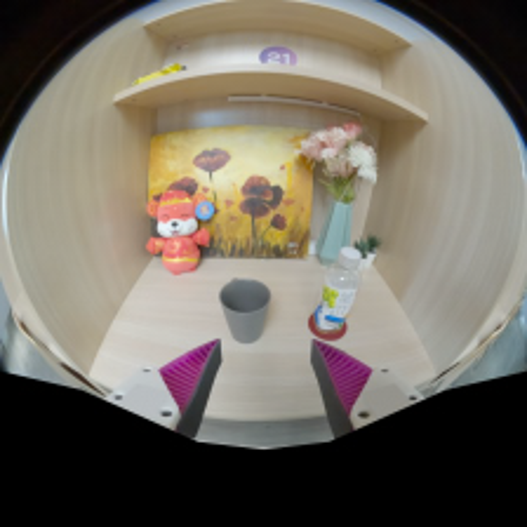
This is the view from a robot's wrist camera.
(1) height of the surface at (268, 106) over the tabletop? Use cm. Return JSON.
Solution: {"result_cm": 47.4}
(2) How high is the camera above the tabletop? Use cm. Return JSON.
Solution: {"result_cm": 33.9}
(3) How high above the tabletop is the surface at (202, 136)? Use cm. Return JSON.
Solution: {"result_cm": 37.1}
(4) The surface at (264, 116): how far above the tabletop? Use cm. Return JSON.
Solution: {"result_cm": 43.7}
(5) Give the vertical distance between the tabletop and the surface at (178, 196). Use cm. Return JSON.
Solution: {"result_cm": 21.3}
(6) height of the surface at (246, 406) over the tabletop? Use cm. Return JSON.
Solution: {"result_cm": 0.0}
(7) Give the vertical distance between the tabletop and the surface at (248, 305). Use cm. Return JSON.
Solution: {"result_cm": 4.8}
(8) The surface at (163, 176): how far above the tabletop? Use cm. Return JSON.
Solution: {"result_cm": 26.2}
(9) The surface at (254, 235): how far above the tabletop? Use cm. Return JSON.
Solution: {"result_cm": 7.9}
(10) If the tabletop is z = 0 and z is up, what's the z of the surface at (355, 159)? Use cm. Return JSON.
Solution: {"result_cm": 33.3}
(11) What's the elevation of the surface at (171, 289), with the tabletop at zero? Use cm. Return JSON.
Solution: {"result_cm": 0.0}
